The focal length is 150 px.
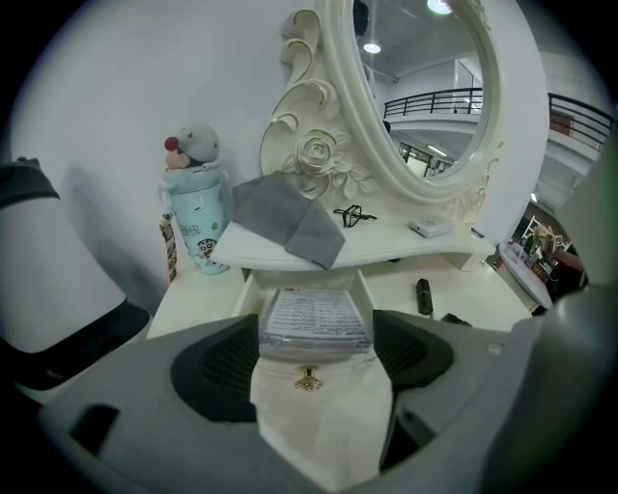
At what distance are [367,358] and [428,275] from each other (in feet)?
0.942

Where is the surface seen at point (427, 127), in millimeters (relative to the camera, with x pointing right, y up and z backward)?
(3290, 3371, -2865)

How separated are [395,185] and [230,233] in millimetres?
290

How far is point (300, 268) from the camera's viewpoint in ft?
0.487

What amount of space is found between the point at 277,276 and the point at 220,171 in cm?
16.6

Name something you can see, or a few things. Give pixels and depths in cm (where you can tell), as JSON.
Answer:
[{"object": "vanity drawer", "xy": [319, 425]}, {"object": "clear box", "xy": [314, 316]}, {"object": "little gold knob", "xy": [308, 379], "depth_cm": 9.8}]

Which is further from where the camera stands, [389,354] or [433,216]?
[433,216]

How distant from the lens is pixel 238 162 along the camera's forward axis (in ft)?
0.640

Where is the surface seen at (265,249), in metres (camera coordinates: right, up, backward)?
(-0.054, -0.006, -0.158)

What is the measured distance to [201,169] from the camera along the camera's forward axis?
0.448 ft

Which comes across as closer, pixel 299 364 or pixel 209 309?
pixel 299 364

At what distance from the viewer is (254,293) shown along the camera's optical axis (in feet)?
0.535

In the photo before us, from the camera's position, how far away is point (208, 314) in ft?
0.549

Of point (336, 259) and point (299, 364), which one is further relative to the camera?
point (336, 259)

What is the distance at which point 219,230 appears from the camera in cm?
19.1

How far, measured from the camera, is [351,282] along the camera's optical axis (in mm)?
200

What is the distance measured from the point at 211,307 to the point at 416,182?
16.50 inches

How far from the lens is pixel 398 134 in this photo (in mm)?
3948
